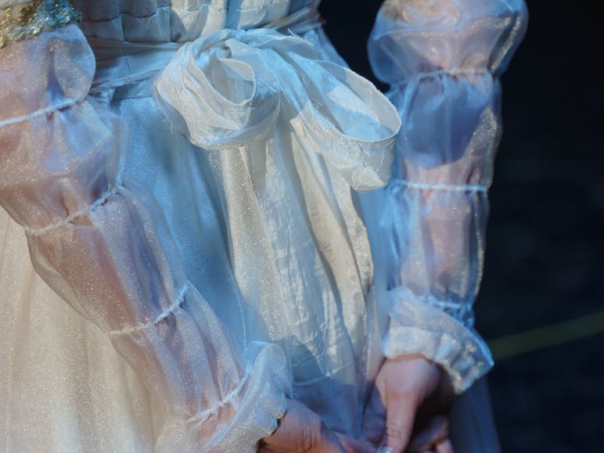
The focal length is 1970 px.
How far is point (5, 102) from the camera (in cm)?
155.7
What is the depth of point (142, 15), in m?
1.67
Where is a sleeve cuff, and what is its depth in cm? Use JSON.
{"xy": [227, 425], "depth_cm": 166.8}
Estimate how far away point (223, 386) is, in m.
1.68
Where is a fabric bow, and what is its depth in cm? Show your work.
Position in the image: (274, 89)
Edges: (166, 65), (396, 136)
Apparent size = √((396 − 166)² + (136 − 65)²) = 241 px
Physical size ≈ 21.1 cm
Distance from the camera = focal length × physical size / apparent size = 1970 × 21.1 / 241 = 172.5 cm
